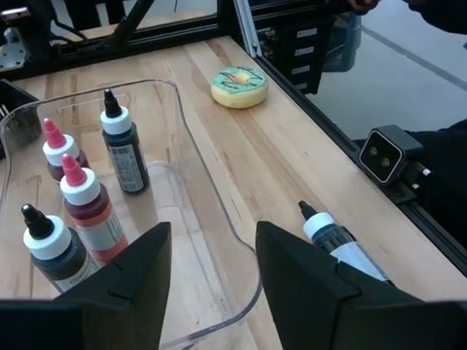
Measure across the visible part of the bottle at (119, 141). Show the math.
Actual span ≈ 3.2 cm
Edge pixels: (106, 145), (138, 137)
Apparent span = √((138 − 106)² + (145 − 137)²) = 33 px
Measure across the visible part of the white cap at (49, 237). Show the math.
Actual span ≈ 2.6 cm
Edge pixels: (30, 250), (66, 227)
Apparent span = √((66 − 30)² + (250 − 227)²) = 43 px
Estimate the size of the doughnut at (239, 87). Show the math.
Actual span ≈ 8.1 cm
Edge pixels: (211, 87), (268, 87)
Apparent span = 268 − 211 = 57 px
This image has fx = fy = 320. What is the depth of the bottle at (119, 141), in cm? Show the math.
Depth = focal length × actual span ÷ apparent span = 320 × 3.2 ÷ 33 = 31.0 cm
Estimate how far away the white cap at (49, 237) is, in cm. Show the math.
Depth = focal length × actual span ÷ apparent span = 320 × 2.6 ÷ 43 = 19.3 cm
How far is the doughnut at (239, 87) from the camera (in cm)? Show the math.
Depth = focal length × actual span ÷ apparent span = 320 × 8.1 ÷ 57 = 45.5 cm
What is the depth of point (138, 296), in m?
0.060
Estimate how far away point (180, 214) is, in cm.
33.2
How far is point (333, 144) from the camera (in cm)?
38.6
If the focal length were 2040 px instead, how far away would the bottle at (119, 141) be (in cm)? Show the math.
Depth = focal length × actual span ÷ apparent span = 2040 × 3.2 ÷ 33 = 197.8 cm
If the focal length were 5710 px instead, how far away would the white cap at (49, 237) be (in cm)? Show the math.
Depth = focal length × actual span ÷ apparent span = 5710 × 2.6 ÷ 43 = 345.3 cm
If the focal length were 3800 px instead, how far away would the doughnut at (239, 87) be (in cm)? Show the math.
Depth = focal length × actual span ÷ apparent span = 3800 × 8.1 ÷ 57 = 540.0 cm
